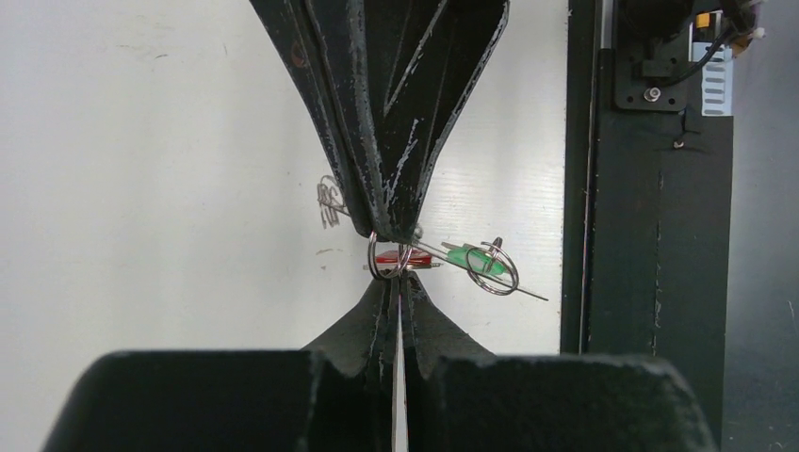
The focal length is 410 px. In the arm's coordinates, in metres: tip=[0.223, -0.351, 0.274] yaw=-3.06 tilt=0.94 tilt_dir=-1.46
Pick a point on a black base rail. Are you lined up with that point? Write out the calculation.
Black base rail: at (650, 236)
Where the gripper would land if lowered straight down: (417, 265)
Gap right in the image ≈ 0.226 m
Gap up in the image ≈ 0.028 m
Image right, in the arm's axes = (cos(yaw), sin(yaw)) = (cos(-3.06), sin(-3.06)) = (-0.997, -0.082)
Image up, in the arm's axes = (-sin(yaw), cos(yaw)) = (0.082, -0.997)
Move = gap right × image right + gap up × image up = 0.226 × (-0.997, -0.082) + 0.028 × (0.082, -0.997) = (-0.223, -0.046) m
Target = tip + move = (0.223, -0.351) + (-0.223, -0.046) = (0.000, -0.397) m
Distance to move = √((-0.223)² + (-0.046)²) = 0.228 m
Lined up (within 0.02 m)? 0.228 ≥ 0.02, so no
